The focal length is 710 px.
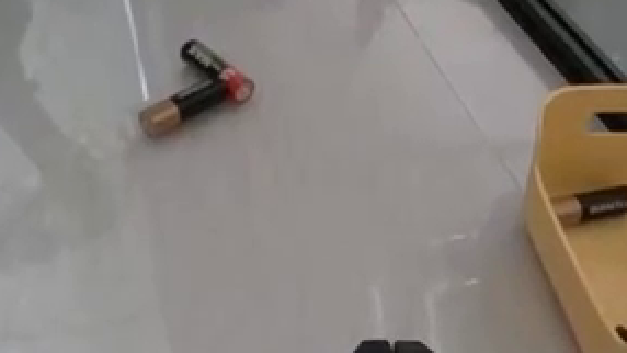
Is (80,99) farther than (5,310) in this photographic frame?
Yes

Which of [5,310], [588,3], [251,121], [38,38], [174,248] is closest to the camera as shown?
[5,310]

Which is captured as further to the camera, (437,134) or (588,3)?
(588,3)

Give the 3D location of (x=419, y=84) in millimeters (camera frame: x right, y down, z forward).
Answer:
(61, -52, 418)

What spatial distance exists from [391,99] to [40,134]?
186 mm

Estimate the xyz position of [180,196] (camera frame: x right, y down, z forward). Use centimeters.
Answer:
(-6.1, 1.0, 33.3)

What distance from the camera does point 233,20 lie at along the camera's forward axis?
0.45 m

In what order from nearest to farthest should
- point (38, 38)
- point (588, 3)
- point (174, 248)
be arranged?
point (174, 248) < point (38, 38) < point (588, 3)

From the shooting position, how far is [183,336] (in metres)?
0.28

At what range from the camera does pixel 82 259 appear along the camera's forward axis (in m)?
0.30

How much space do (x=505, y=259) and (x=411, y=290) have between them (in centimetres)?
5.0

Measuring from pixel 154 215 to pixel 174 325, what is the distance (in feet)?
0.20

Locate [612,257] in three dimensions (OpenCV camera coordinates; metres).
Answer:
(0.137, 0.038, 0.323)

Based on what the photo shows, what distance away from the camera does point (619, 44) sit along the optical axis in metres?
2.10

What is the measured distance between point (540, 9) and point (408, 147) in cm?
16.2

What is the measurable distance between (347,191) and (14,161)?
159mm

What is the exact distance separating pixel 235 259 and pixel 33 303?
0.273 feet

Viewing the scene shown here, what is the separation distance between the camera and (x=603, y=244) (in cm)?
32.9

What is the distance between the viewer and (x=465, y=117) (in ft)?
1.31

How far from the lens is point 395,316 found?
290mm

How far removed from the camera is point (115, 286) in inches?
11.41

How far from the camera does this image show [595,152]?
334mm
